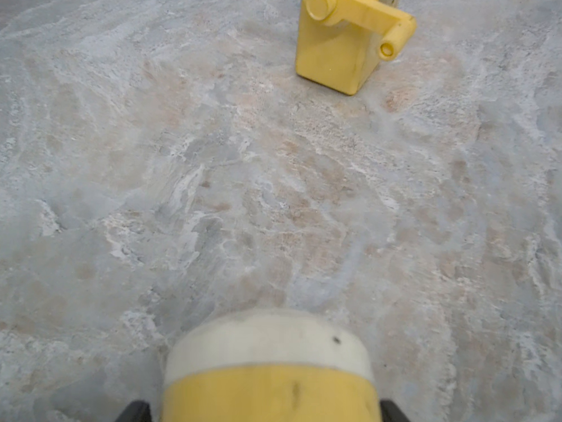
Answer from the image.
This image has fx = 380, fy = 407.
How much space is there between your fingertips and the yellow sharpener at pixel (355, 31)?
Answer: About 7.7 in.
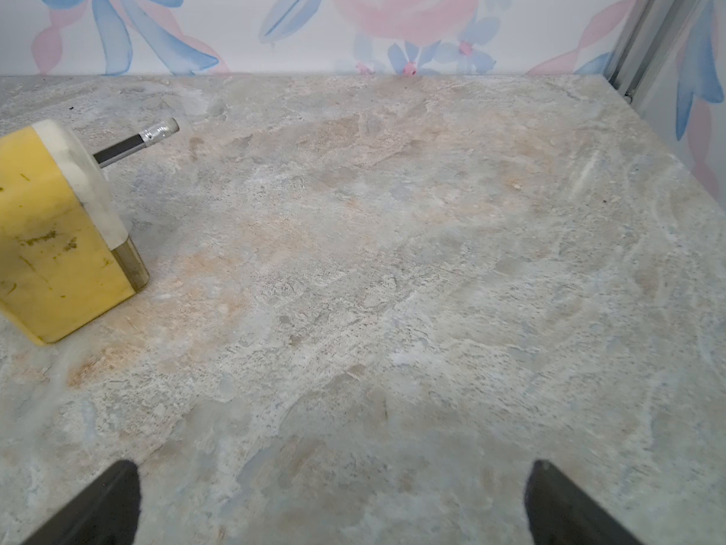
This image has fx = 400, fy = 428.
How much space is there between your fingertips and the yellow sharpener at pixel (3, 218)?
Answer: About 6.2 in.
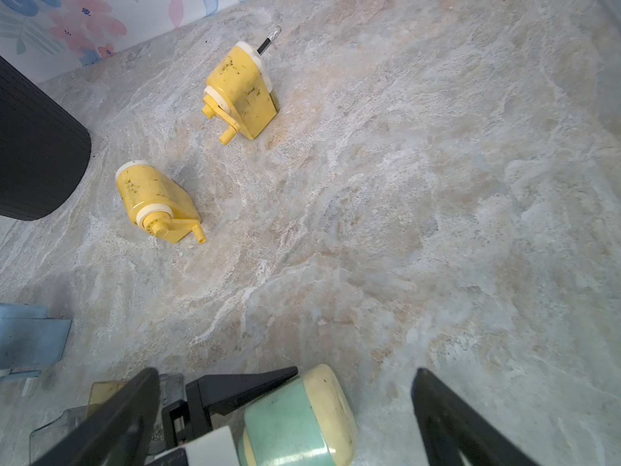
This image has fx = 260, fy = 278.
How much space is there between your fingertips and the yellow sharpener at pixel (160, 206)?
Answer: About 9.2 in.
